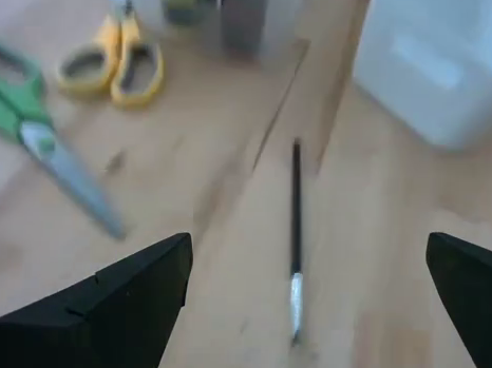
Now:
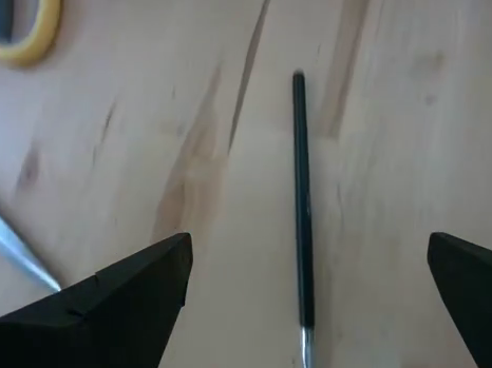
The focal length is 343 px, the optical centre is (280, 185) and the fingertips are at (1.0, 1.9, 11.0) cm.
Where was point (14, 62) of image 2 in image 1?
[125, 106]
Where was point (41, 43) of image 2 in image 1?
[150, 96]
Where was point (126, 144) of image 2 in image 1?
[186, 159]
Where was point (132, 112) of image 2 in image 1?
[194, 143]
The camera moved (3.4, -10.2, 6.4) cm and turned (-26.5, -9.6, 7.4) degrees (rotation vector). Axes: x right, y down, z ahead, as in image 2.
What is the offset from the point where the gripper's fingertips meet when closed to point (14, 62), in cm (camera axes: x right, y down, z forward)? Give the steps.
In image 1: (125, 106)
Lens distortion: small
Corrected for the turn = (125, 106) rotated by (26.5, 9.6, -7.4) degrees = (142, -60)
Disparity in x = 142 − 14 = 128 px
Pixels from centre = 142 − 280 = -138 px
Depth = (focal length × move right − pixels from centre × move ahead) / disparity = (343 × 3.4 − (-138) × 6.4) / 128 = (1166.2 − (-883.2)) / 128 = 2049.4 / 128 = 16.0 cm
Right of the camera ≈ -12.6 cm
Down from the camera ≈ -5.8 cm
Offset = (right, down, depth) − fingertips = (-12.6, -5.8, 16.0) − (1.0, 1.9, 11.0) = (-13.6, -7.7, 5.0) cm
Between the fingers? no
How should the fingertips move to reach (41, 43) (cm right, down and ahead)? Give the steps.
In image 1: (150, 96)
Lens distortion: small
Corrected for the turn = (150, 96) rotated by (26.5, 9.6, -7.4) degrees = (165, -80)
Disparity in x = 165 − 41 = 124 px
Pixels from centre = 165 − 280 = -115 px
Depth = (focal length × move right − pixels from centre × move ahead) / disparity = (343 × 3.4 − (-115) × 6.4) / 124 = (1166.2 − (-736)) / 124 = 1902.2 / 124 = 15.3 cm
Right of the camera ≈ -10.8 cm
Down from the camera ≈ -6.5 cm
Offset = (right, down, depth) − fingertips = (-10.8, -6.5, 15.3) − (1.0, 1.9, 11.0) = (-11.8, -8.4, 4.3) cm
Between the fingers? no
